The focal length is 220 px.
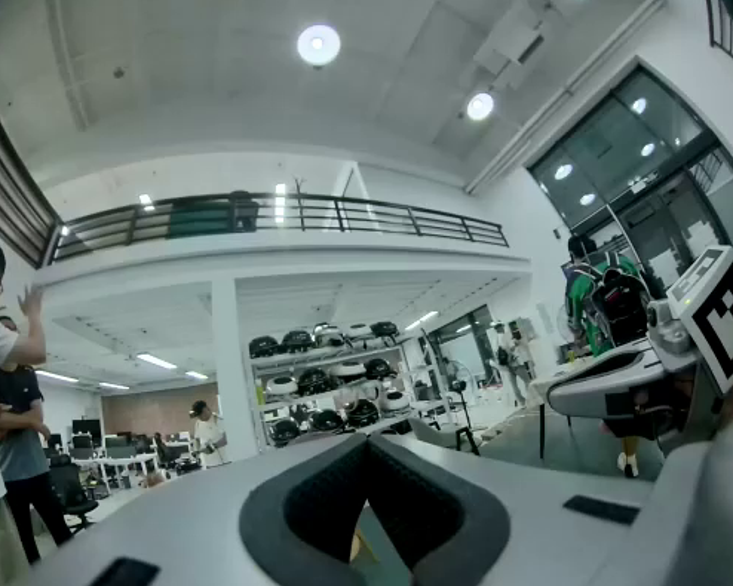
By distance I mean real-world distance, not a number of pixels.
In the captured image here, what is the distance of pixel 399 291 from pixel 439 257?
45.70 inches

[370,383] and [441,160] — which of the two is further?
[441,160]

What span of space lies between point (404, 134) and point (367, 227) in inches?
115.00

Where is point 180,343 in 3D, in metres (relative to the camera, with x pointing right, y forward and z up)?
(-3.478, 3.393, -0.844)

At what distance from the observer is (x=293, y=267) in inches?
87.79

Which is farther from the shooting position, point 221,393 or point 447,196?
point 447,196

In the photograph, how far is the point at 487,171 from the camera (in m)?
4.54

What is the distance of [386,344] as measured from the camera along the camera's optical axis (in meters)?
2.31

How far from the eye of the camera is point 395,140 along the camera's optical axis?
439.3 centimetres

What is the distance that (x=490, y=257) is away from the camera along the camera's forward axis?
3.67 metres

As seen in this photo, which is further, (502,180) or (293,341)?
(502,180)

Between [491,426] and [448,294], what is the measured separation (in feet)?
9.59

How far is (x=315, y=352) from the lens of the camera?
2022mm

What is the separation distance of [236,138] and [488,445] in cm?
565.6

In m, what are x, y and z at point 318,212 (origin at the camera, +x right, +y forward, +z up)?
(-0.646, 2.982, 1.098)

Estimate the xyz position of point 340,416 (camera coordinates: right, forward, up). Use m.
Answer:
(-0.256, 1.983, -1.203)

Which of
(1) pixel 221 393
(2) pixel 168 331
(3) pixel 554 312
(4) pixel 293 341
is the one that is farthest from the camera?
(3) pixel 554 312

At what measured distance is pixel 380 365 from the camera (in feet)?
7.36

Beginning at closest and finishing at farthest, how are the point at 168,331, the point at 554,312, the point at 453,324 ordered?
the point at 168,331, the point at 554,312, the point at 453,324

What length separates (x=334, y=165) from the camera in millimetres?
4259

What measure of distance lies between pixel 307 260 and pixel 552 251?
456.8cm

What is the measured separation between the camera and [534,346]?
12.440 feet

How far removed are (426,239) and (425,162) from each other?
8.540 ft
